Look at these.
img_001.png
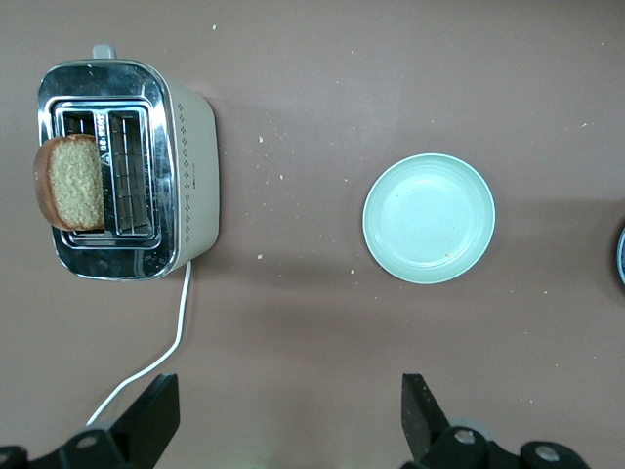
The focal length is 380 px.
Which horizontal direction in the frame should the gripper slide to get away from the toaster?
right
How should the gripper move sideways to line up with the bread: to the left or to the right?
left
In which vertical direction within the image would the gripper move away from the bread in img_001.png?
down
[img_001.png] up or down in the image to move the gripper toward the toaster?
up
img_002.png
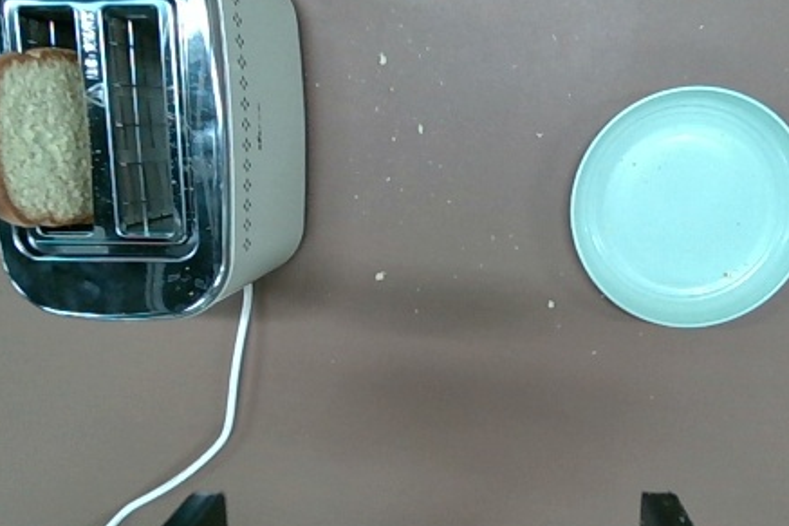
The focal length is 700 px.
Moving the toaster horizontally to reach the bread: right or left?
left
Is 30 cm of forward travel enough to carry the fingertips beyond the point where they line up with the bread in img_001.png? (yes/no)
yes
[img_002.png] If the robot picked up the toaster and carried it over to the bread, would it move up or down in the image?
down
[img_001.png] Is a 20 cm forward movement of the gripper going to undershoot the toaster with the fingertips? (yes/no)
yes
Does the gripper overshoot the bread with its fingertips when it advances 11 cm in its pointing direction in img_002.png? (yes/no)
no
